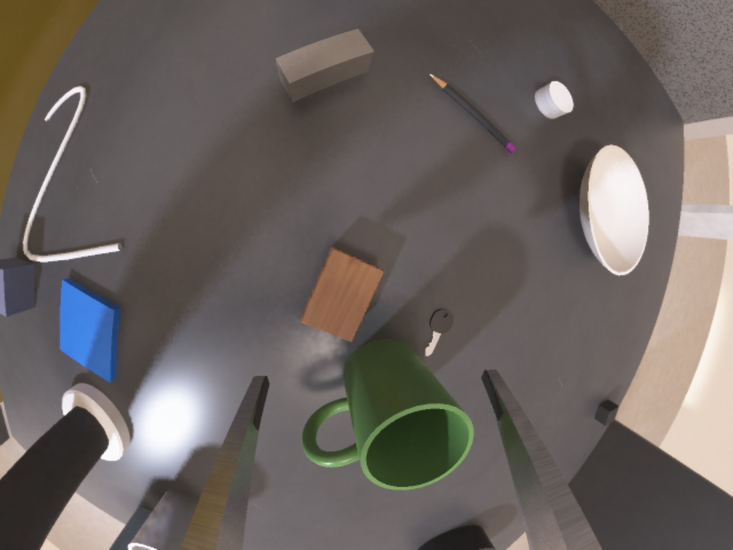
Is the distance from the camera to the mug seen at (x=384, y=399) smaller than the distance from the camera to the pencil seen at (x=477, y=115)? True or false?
True
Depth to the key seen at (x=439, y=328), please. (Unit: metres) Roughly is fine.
0.23 metres
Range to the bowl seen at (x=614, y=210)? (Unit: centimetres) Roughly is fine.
25 centimetres
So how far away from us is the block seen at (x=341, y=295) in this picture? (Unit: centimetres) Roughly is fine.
19 centimetres
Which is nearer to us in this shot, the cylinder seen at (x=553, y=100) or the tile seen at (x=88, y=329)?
The tile
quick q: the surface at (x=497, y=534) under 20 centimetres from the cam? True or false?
False
